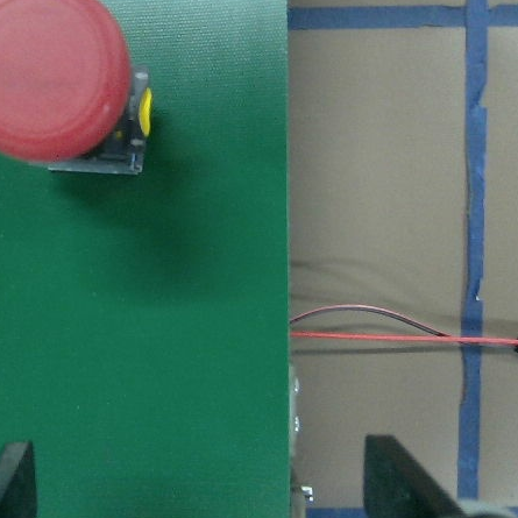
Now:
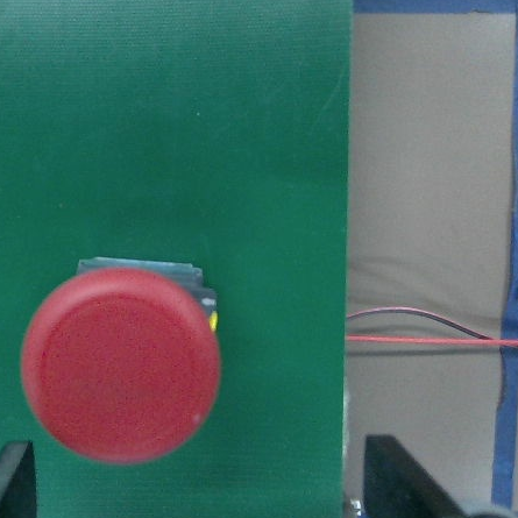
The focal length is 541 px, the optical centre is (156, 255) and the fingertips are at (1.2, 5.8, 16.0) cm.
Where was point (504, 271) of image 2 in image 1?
[462, 272]
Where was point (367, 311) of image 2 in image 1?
[326, 308]
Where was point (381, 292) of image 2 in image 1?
[340, 291]
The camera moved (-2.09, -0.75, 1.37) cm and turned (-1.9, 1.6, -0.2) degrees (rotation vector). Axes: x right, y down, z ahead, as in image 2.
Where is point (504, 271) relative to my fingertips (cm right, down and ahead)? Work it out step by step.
In image 1: (462, 272)
Lens distortion: small
Corrected for the turn = (462, 272) rotated by (1.9, -1.6, 0.2) degrees = (442, 255)
Shift in x = 442 - 504 = -62 px
Pixels from centre = 442 - 156 = 286 px
Depth = (focal length * move right - pixels from centre * move ahead) / shift = (541 * (-2.09) - 286 * 1.37) / (-62) = (-1130.69 - 391.82) / (-62) = -1522.51 / (-62) = 24.6 cm
Right of the camera = (x - centre x) * depth / focal length = (504 - 156) * 24.6 / 541 = 15.8 cm
Down from the camera = (y - centre y) * depth / focal length = (271 - 255) * 24.6 / 541 = 0.7 cm
Offset = (right, down, depth) - fingertips = (15.8, 0.7, 24.6) - (1.2, 5.8, 16.0) = (14.6, -5.1, 8.6) cm
Between the fingers? no
